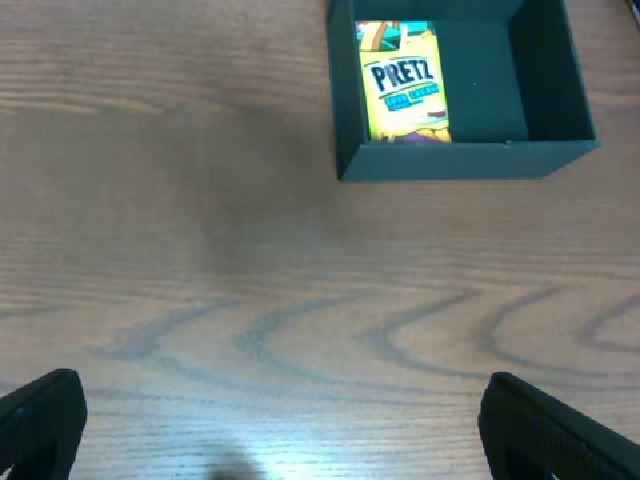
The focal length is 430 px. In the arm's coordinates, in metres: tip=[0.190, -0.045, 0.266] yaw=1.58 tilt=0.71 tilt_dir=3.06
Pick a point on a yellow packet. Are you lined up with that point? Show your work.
Yellow packet: pixel (399, 46)
Going straight down, the gripper lands at: (250, 361)
Gap right in the picture ≈ 0.133 m
Gap up in the picture ≈ 0.287 m
Picture right, in the arm's axes = (cos(yaw), sin(yaw)) = (cos(1.58), sin(1.58)) = (-0.009, 1.000)
Picture up, in the arm's axes = (-sin(yaw), cos(yaw)) = (-1.000, -0.009)
Move = gap right · picture right + gap up · picture up = 0.133 · (-0.009, 1.000) + 0.287 · (-1.000, -0.009) = (-0.288, 0.130) m
Target = tip + move = (0.190, -0.045) + (-0.288, 0.130) = (-0.098, 0.085) m
Length of the move = √((-0.288)² + 0.130²) = 0.316 m
Lined up (within 0.02 m)? 0.316 ≥ 0.02, so no
